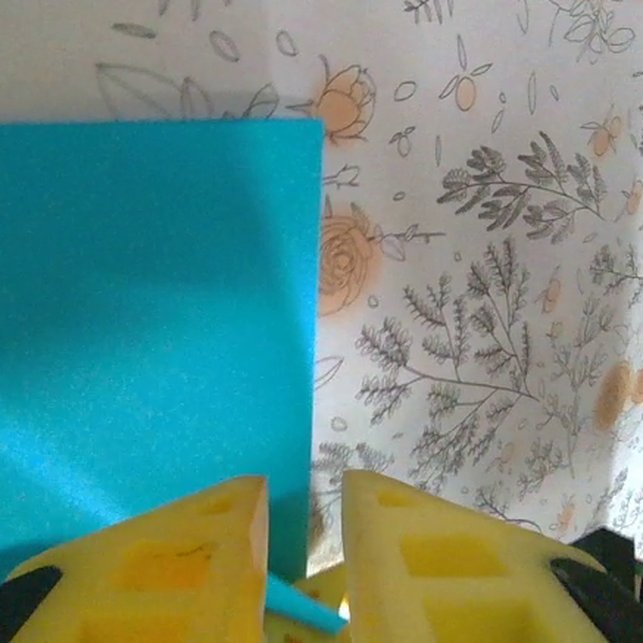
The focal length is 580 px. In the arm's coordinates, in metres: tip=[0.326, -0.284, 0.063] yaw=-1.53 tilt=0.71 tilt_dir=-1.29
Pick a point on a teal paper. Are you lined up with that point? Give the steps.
Teal paper: at (69, 311)
Spot straight below the gripper: (174, 402)
Gap right in the image ≈ -0.020 m
Gap up in the image ≈ 0.027 m
Image right, in the arm's axes = (cos(yaw), sin(yaw)) = (cos(-1.53), sin(-1.53)) = (0.041, -0.999)
Image up, in the arm's axes = (-sin(yaw), cos(yaw)) = (0.999, 0.041)
Move = gap right × image right + gap up × image up = -0.020 × (0.041, -0.999) + 0.027 × (0.999, 0.041) = (0.026, 0.021) m
Goal = tip + move = (0.326, -0.284) + (0.026, 0.021) = (0.352, -0.263) m
Distance to move = √(0.026² + 0.021²) = 0.033 m
Lined up (within 0.02 m)? 0.033 ≥ 0.02, so no
